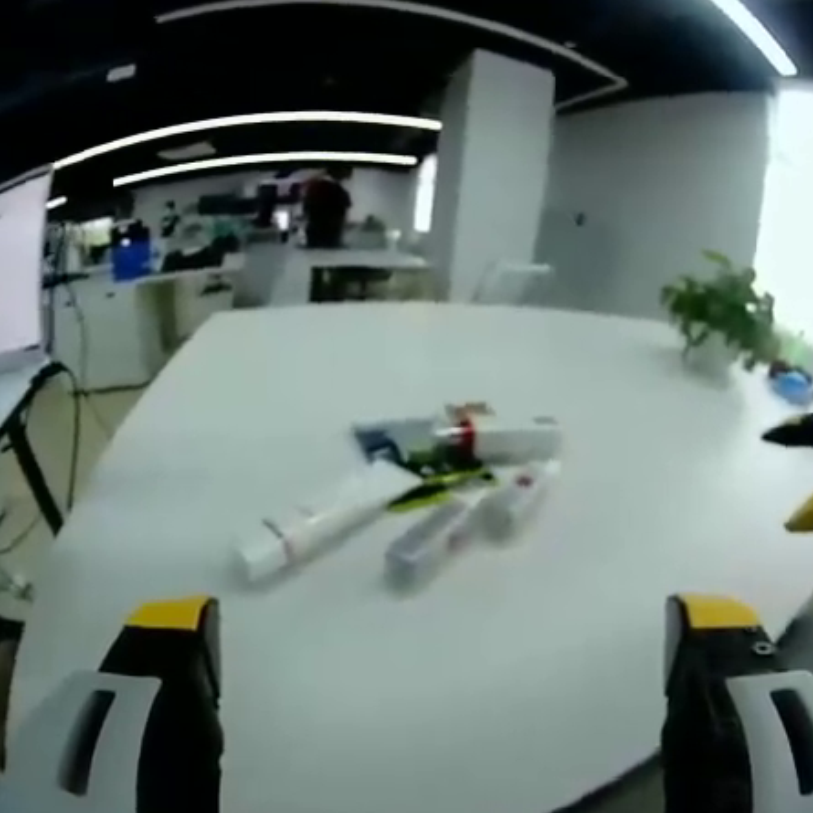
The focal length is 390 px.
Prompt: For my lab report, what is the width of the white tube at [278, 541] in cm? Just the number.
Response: 3.8

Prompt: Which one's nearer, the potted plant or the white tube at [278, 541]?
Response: white tube

